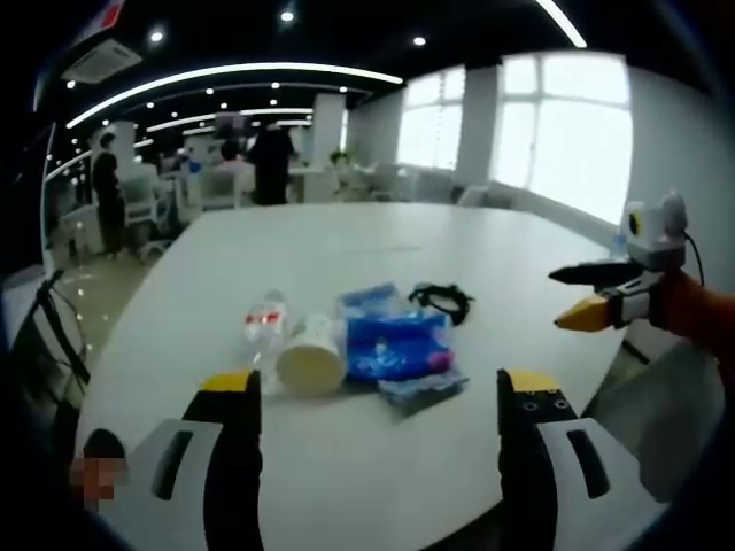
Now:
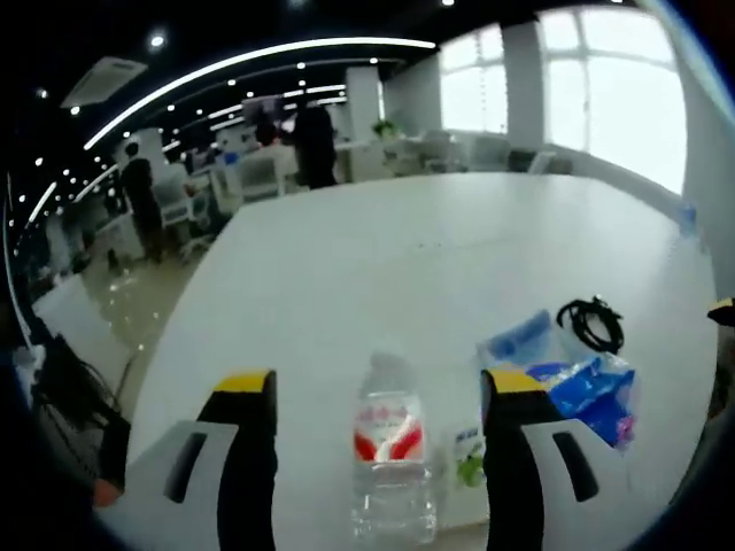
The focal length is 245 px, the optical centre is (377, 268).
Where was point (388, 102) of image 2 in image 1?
[350, 132]
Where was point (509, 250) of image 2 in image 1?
[393, 256]
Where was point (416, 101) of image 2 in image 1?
[376, 133]
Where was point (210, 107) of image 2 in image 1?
[185, 112]
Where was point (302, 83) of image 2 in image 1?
[273, 102]
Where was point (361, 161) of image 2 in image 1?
[313, 186]
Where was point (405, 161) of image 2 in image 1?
[355, 190]
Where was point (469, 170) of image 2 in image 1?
[411, 201]
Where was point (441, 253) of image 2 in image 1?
[339, 254]
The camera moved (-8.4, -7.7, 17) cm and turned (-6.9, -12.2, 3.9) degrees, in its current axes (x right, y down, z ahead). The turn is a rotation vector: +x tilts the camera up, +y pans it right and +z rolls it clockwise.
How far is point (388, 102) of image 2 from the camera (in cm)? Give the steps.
Same point in image 1: (350, 132)
Lens distortion: too large to triangulate
Depth by eye: about 527.8 cm
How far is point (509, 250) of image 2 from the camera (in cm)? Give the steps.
Same point in image 1: (393, 256)
Lens distortion: too large to triangulate
Depth by eye: about 41.3 cm
